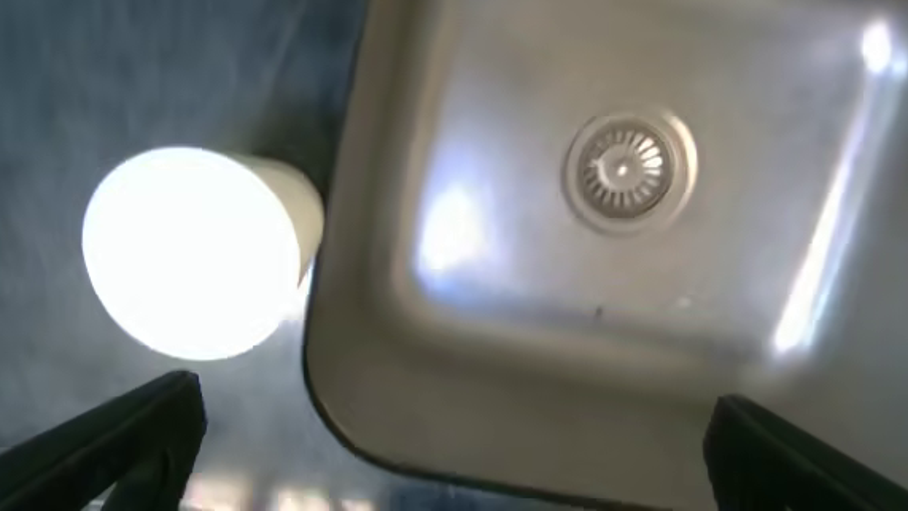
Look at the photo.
How far apart are the jaw tips and the round drain @ (630,171)? 22.4 cm.
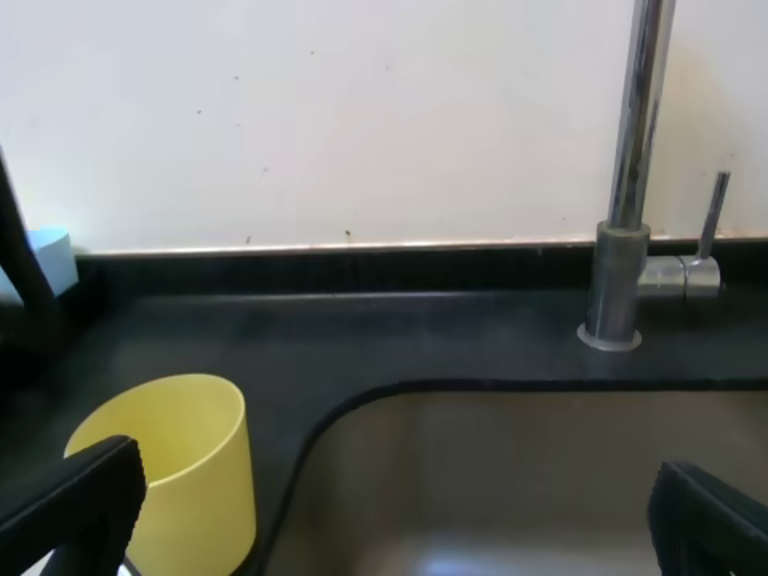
How far apart are the jaw tips and the yellow cup @ (175,456)? 20.6 cm.
